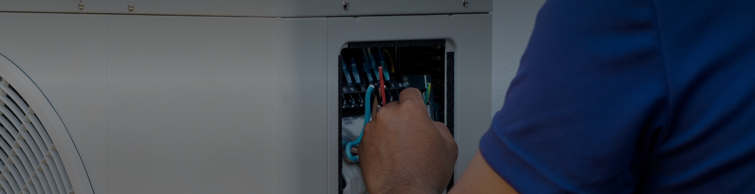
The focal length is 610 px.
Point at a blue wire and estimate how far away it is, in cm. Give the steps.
Location: (366, 120)
Edge pixels: (349, 160), (373, 86)
Size in pixels = √((373 - 349)² + (160 - 86)²) = 78 px
True size ≈ 7.5 cm
Distance = focal length × true size / size in pixels = 610 × 7.5 / 78 = 58.7 cm
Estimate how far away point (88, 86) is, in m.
0.512
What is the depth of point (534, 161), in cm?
30.1
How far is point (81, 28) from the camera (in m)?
0.503
